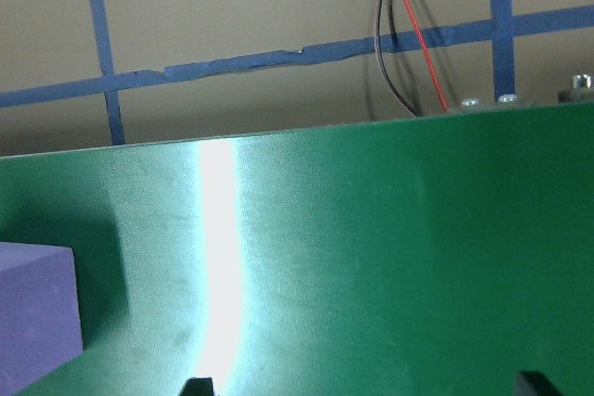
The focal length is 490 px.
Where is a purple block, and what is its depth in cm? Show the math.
Position in the image: (31, 316)
Edge pixels: (32, 245), (32, 382)
Apparent size = 382 − 245 = 137 px
Actual size ≈ 6.9 cm
Depth = focal length × actual size / apparent size = 490 × 6.9 / 137 = 24.7 cm
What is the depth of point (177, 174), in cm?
23.4
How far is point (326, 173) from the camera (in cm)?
21.4
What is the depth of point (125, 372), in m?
0.261
